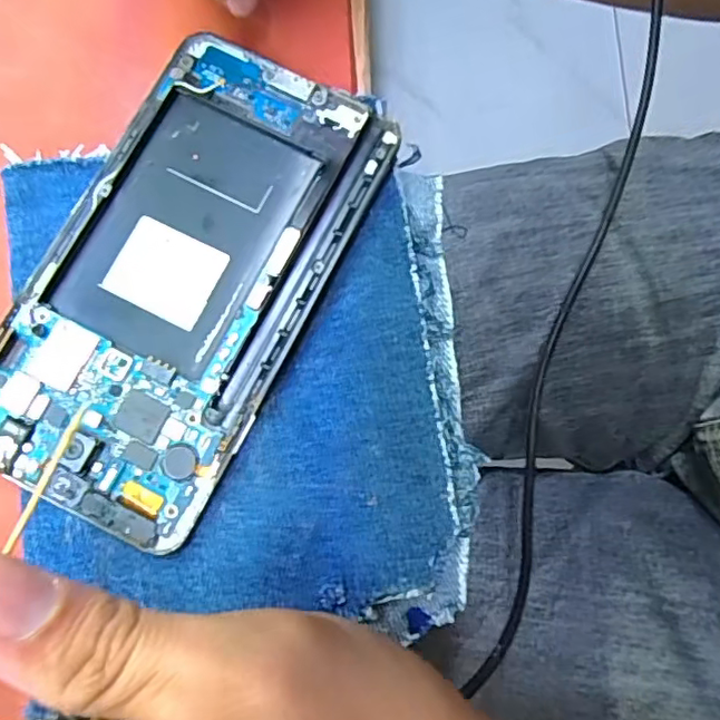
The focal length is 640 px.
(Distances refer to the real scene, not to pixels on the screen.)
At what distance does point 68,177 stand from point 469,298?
15.3 cm

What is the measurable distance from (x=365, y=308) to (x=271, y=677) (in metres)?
0.113

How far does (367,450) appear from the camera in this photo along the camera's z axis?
0.185 meters

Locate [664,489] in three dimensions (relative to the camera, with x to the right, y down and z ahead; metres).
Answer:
(0.175, 0.075, 0.371)

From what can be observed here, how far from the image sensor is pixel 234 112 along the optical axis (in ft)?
0.672

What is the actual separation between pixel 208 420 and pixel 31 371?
53 mm

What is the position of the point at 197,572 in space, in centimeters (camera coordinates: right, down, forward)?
(-4.5, 5.9, 17.5)

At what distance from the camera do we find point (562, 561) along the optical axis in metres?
0.308

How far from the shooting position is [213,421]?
18.0 cm

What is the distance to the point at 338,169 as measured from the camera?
0.200 meters

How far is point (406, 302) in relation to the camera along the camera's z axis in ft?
0.650

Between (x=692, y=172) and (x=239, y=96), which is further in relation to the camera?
(x=692, y=172)

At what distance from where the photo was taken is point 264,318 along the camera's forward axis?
0.618 feet

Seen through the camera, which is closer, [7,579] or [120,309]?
[7,579]

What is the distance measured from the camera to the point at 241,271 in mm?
194

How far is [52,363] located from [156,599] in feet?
0.238

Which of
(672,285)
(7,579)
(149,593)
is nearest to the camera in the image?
(7,579)

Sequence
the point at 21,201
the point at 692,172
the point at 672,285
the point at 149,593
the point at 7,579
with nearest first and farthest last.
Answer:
the point at 7,579
the point at 149,593
the point at 21,201
the point at 672,285
the point at 692,172

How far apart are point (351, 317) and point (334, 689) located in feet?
0.358

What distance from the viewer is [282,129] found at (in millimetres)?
204

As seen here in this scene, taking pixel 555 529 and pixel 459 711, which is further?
pixel 555 529

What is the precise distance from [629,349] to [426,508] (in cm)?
16.9

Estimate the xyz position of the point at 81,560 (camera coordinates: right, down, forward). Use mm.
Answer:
(-78, 56, 175)
